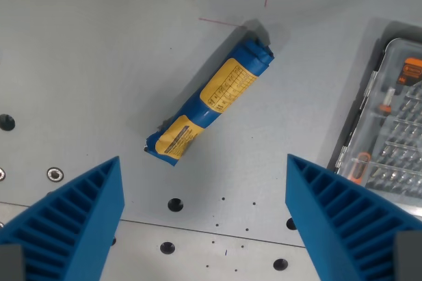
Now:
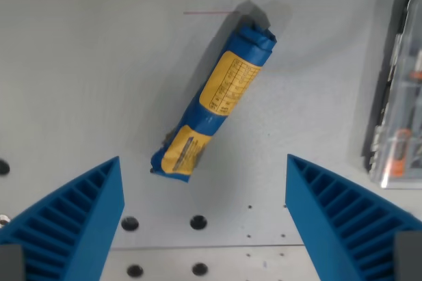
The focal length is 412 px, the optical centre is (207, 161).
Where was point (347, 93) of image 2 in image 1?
[324, 113]
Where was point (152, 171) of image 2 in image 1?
[146, 150]
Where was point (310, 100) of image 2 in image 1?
[292, 114]
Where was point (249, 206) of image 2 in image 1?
[223, 198]
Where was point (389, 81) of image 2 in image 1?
[360, 109]
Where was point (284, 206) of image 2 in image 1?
[254, 203]
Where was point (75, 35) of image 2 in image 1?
[101, 17]
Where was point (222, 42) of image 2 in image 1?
[228, 50]
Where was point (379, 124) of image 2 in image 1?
[346, 145]
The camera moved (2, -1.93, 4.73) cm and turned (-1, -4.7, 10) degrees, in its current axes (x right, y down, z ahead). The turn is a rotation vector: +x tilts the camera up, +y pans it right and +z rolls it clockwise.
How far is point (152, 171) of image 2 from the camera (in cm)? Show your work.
Match in image 1: (146, 150)
Lens distortion: small
Without the rotation = (146, 150) rotated by (1, 4.7, -10) degrees = (178, 151)
Shift in x = 178 - 152 = 26 px
Pixels from centre = 178 - 207 = -29 px
Depth = (focal length * move right - pixels from centre * move ahead) / shift = (412 * 2 - (-29) * 4.73) / 26 = (824 - (-137.17)) / 26 = 961.17 / 26 = 37.0 cm
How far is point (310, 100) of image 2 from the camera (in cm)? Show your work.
Match in image 1: (292, 114)
Lens distortion: small
Without the rotation = (292, 114) rotated by (1, 4.7, -10) degrees = (318, 88)
Shift in y = 88 - 100 = -12 px
Pixels from centre = 88 - 161 = -73 px
Depth = (focal length * move down - pixels from centre * move ahead) / shift = (412 * (-1.93) - (-73) * 4.73) / (-12) = (-795.16 - (-345.29)) / (-12) = -449.87 / (-12) = 37.5 cm
